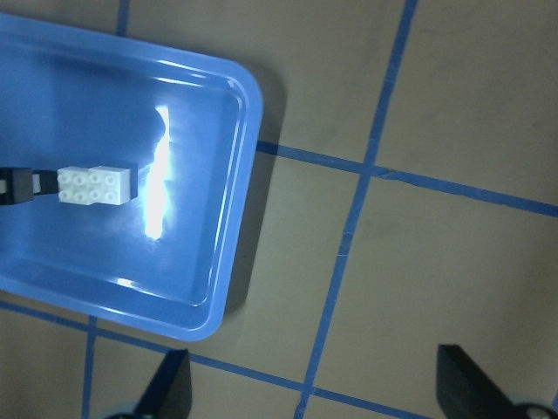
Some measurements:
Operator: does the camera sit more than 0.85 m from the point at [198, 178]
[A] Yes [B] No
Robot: B
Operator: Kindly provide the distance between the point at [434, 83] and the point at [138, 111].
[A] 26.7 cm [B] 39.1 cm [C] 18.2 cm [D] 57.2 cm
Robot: A
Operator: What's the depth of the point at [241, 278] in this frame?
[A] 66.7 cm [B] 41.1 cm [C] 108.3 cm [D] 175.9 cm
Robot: B
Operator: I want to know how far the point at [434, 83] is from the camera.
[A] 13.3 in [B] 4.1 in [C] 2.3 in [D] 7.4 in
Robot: A
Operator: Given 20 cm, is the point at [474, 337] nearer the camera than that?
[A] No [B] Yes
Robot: A
